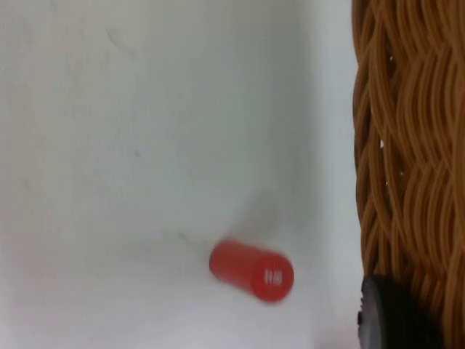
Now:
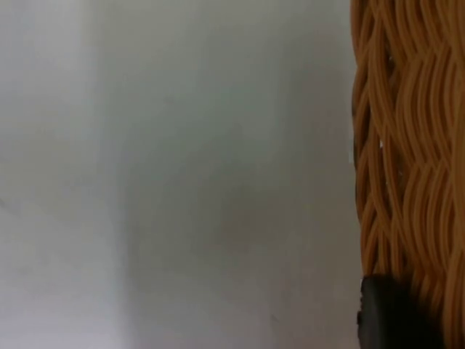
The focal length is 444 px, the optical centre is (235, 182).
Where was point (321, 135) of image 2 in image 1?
[301, 17]
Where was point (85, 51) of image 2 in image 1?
out of view
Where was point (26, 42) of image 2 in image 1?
out of view
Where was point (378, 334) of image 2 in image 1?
on the gripper
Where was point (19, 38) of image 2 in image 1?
out of view
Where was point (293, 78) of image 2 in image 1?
out of view
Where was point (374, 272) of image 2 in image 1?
on the gripper
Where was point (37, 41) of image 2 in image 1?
out of view
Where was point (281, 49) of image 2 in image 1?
out of view
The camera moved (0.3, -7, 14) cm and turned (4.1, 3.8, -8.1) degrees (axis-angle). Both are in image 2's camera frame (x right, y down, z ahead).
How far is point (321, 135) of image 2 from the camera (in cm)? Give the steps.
Same point in image 1: (301, 17)
Lens distortion: small
With the camera's turn undone = (301, 17) rotated by (-4.1, -3.8, 8.1) degrees = (290, 62)
Disparity in y = 62 − 135 = -73 px
Pixels from centre = 62 − 182 = -120 px
Depth = (focal length × move down − pixels from centre × move ahead) / disparity = (444 × (-7) − (-120) × 14) / (-73) = (-3108 − (-1680)) / (-73) = -1428 / (-73) = 19.6 cm
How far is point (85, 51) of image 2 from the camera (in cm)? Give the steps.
Same point in image 1: out of view, so can't triangulate
Depth by eye ≈ 15.6 cm
